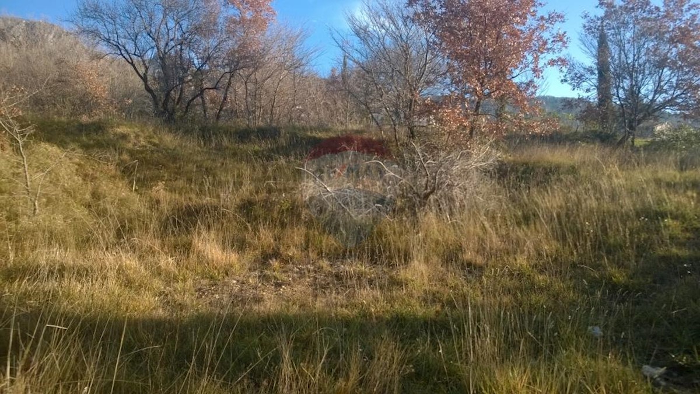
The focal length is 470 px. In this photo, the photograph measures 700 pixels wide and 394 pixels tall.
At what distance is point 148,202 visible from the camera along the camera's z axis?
327 inches

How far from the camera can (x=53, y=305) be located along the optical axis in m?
3.90

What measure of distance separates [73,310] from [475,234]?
4.44 m

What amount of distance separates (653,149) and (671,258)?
8532mm

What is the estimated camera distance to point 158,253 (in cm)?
582

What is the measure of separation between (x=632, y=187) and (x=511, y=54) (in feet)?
11.8

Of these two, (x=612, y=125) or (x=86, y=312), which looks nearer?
(x=86, y=312)

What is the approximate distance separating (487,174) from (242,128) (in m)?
7.30

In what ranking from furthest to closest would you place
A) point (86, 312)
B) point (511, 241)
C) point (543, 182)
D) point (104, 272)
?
point (543, 182) > point (511, 241) > point (104, 272) > point (86, 312)

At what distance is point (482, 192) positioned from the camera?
297 inches

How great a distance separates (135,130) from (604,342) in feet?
36.0

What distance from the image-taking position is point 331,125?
14.7 meters

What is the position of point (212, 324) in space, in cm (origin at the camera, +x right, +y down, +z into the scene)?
(-106, 98, 362)

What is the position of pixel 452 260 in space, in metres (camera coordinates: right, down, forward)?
(1.21, 0.74, 5.52)

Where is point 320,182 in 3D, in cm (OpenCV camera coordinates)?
(-46, -22, 742)

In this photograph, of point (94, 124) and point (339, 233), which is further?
point (94, 124)

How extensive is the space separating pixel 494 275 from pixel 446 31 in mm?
6327

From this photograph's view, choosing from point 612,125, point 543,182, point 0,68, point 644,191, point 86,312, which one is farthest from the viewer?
point 0,68

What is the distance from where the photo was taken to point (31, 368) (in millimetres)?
2746

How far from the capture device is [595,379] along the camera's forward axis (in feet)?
9.39

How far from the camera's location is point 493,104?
1035 cm

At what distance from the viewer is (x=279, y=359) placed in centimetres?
327

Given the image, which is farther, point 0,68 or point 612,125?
point 0,68
